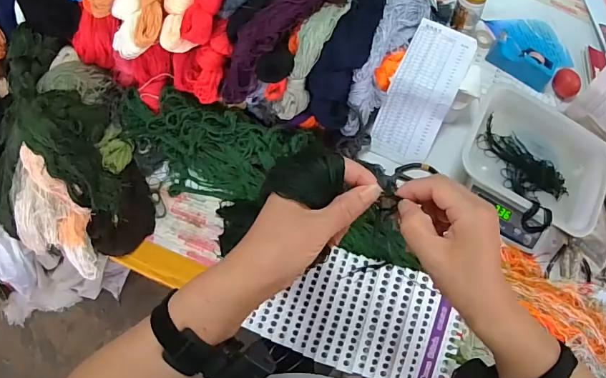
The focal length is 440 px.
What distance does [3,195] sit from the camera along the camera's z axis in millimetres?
788

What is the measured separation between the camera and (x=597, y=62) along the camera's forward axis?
0.91m

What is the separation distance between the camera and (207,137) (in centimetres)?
81.8

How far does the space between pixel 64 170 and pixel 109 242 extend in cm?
17.0

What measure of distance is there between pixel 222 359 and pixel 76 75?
677 millimetres

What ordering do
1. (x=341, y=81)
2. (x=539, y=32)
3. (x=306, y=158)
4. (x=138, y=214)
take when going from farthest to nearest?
1. (x=539, y=32)
2. (x=138, y=214)
3. (x=341, y=81)
4. (x=306, y=158)

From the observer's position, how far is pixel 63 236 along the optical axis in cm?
78.7

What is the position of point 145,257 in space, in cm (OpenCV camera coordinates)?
(-30.6, 12.9, 81.0)

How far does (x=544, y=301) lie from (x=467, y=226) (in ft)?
1.85

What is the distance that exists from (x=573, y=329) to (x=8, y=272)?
149.8cm

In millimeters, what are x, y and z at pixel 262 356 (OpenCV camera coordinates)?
(-34, 139, 345)

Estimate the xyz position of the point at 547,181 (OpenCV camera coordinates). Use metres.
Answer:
(0.461, -0.023, 0.743)

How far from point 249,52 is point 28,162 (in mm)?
482

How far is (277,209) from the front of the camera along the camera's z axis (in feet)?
1.08

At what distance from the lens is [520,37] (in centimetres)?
93.4

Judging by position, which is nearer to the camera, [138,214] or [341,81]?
[341,81]

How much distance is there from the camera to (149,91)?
0.78m

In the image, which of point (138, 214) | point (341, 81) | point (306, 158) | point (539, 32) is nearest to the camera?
point (306, 158)

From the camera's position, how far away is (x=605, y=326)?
28.68 inches

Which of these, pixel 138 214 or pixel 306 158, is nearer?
pixel 306 158

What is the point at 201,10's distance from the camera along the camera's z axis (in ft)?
2.15

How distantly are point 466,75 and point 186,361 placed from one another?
2.269 ft
